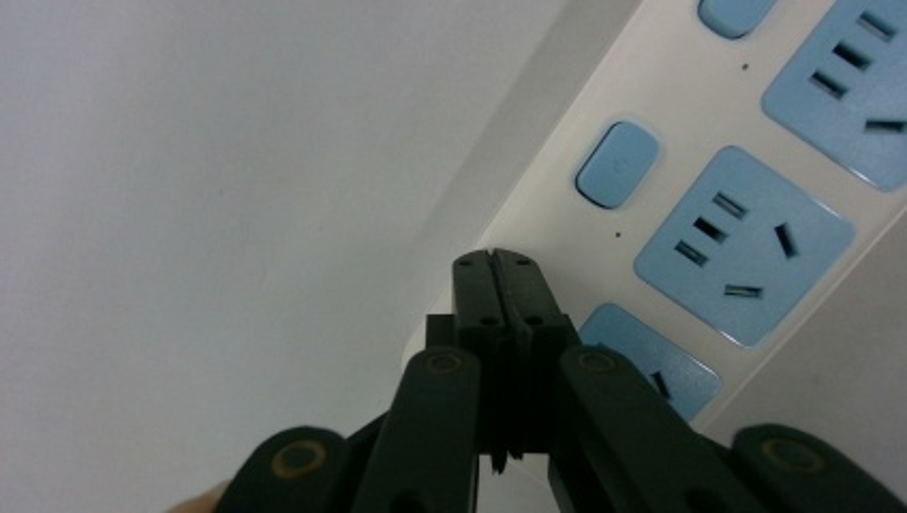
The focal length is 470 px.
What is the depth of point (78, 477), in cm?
17.6
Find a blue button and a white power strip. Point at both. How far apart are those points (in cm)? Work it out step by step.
Blue button: at (615, 167), depth ≈ 10.1 cm
White power strip: at (681, 80), depth ≈ 9.7 cm
Difference in the image plane ≈ 2.2 cm
Depth difference = 10.1 - 9.7 = 0.4 cm
Straight-line distance = sqrt(difference in the image plane^2 + depth difference^2) = sqrt(2.2^2 + 0.4^2) = 2.2 cm
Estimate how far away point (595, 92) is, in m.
0.10
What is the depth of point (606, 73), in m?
0.10
